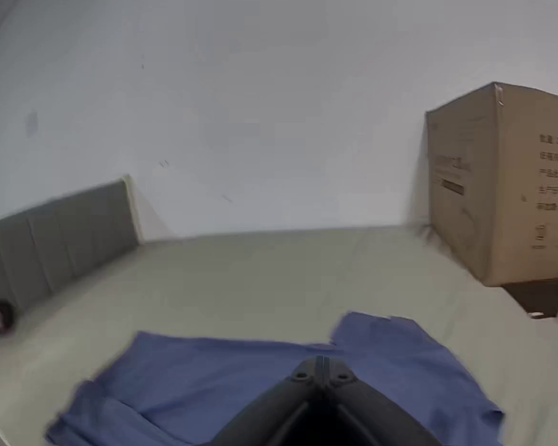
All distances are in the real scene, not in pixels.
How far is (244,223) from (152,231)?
0.571 meters

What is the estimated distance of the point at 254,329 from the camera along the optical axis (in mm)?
532

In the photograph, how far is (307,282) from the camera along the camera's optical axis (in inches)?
28.00

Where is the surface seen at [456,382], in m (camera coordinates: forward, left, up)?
(0.284, -0.246, -0.227)

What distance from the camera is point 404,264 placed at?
72.9 centimetres

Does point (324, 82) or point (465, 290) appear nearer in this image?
point (465, 290)

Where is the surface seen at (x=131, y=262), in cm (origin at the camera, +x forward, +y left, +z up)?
(110.3, 65.8, -16.2)

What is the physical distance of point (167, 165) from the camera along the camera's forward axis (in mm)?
1336

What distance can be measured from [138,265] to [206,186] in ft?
1.624

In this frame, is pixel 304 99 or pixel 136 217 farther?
pixel 136 217

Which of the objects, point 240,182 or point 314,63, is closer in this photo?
point 314,63

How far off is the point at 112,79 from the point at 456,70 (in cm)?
178.1

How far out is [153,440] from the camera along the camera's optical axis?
0.267m

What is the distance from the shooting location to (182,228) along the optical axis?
140.7 centimetres

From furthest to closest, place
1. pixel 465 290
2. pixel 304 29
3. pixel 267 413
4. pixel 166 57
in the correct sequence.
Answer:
pixel 166 57
pixel 304 29
pixel 465 290
pixel 267 413

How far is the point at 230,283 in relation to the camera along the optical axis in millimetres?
772

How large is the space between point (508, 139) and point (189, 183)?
4.279ft

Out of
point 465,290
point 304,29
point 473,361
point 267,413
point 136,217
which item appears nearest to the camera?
point 267,413

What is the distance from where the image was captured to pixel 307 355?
1.403ft

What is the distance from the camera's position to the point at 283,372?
396mm

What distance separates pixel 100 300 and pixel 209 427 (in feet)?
2.215

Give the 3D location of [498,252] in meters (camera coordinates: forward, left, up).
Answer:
(0.507, -0.525, -0.062)

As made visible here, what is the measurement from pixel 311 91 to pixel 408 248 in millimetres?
771
